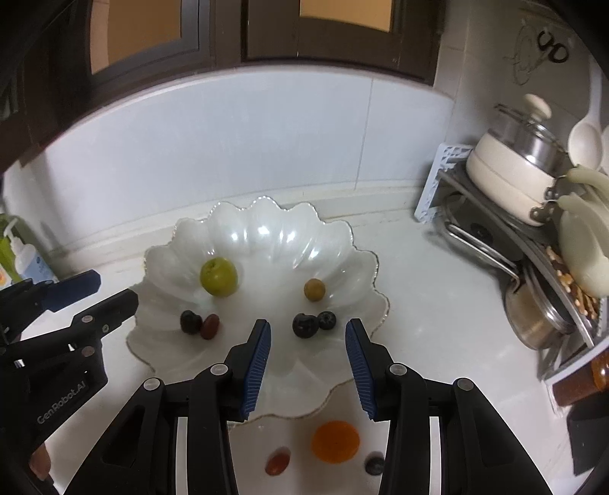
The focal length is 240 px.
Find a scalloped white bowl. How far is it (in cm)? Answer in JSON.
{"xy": [278, 248], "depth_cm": 32.9}
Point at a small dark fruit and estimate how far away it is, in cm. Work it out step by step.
Position in the image: (305, 325)
Edge pixels: (292, 323), (317, 329)
Size in the image = sqrt((317 - 292)^2 + (329 - 323)^2) = 26 px
True size: about 2.8 cm
Depth = focal length * true size / size in the image = 240 * 2.8 / 26 = 25.8 cm
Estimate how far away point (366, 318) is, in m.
0.227
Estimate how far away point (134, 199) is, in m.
0.281
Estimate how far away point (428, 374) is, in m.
0.232
